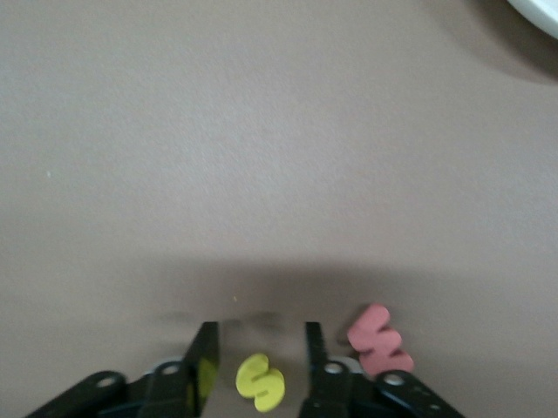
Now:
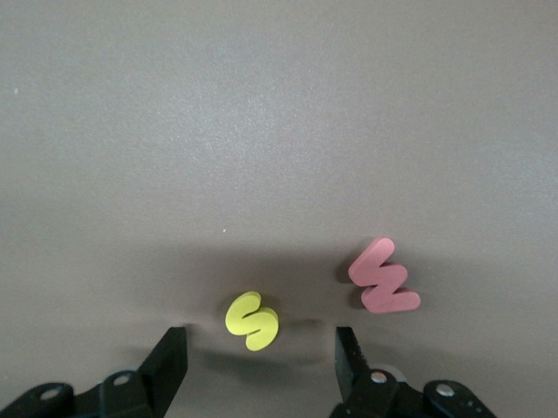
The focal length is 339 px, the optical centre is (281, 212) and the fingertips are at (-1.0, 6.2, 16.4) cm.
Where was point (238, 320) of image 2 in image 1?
[248, 383]
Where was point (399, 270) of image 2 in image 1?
[394, 336]
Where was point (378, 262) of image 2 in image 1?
[375, 329]
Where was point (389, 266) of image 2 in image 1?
[384, 332]
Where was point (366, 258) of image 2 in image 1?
[364, 325]
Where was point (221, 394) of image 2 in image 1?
out of view
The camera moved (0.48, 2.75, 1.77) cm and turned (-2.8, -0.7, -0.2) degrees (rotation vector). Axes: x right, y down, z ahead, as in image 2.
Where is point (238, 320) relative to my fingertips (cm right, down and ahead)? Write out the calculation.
In image 1: (248, 383)
Lens distortion: small
Without the rotation = (248, 383) rotated by (2.8, 0.7, 0.2) degrees = (252, 362)
Parallax in y = 362 - 320 = 42 px
Pixels from centre = 362 - 212 = 150 px
Depth = (focal length × move down - pixels from centre × move ahead) / parallax = (339 × 2.75 - 150 × 1.77) / 42 = (932.25 - 265.5) / 42 = 666.75 / 42 = 15.9 cm
Right of the camera = (x - centre x) × depth / focal length = (238 - 281) × 15.9 / 339 = -2.0 cm
Down from the camera = (y - centre y) × depth / focal length = (320 - 212) × 15.9 / 339 = 5.1 cm
Offset = (right, down, depth) - fingertips = (-2.0, 5.1, 15.9) - (-1.0, 6.2, 16.4) = (-1.0, -1.1, -0.5) cm
Would the fingertips close on that exact spot? maybe
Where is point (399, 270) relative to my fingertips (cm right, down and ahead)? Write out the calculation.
In image 1: (394, 336)
Lens distortion: small
Without the rotation = (394, 336) rotated by (2.8, 0.7, 0.2) degrees = (396, 318)
Parallax in y = 318 - 270 = 48 px
Pixels from centre = 318 - 212 = 106 px
Depth = (focal length × move down - pixels from centre × move ahead) / parallax = (339 × 2.75 - 106 × 1.77) / 48 = (932.25 - 187.62) / 48 = 744.63 / 48 = 15.5 cm
Right of the camera = (x - centre x) × depth / focal length = (399 - 281) × 15.5 / 339 = 5.4 cm
Down from the camera = (y - centre y) × depth / focal length = (270 - 212) × 15.5 / 339 = 2.7 cm
Offset = (right, down, depth) - fingertips = (5.4, 2.7, 15.5) - (-1.0, 6.2, 16.4) = (6.4, -3.5, -0.9) cm
Would the fingertips close on that exact spot? no
